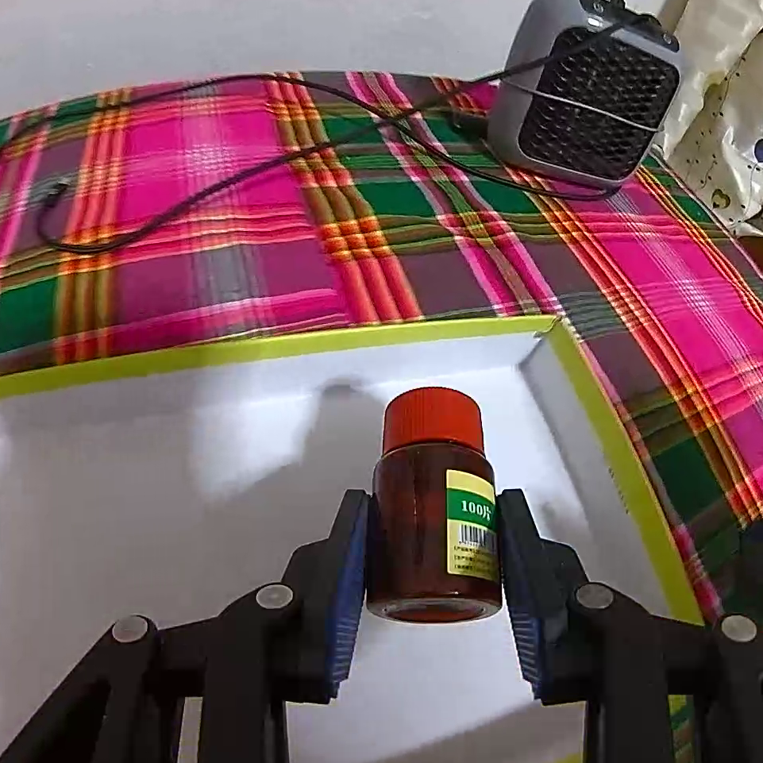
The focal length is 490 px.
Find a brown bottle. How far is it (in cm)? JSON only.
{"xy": [432, 547], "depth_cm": 9.7}
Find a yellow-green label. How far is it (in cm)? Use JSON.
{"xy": [472, 500], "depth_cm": 10.6}
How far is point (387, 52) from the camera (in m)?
0.485
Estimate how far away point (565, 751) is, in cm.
12.5
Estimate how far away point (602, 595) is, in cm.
7.5
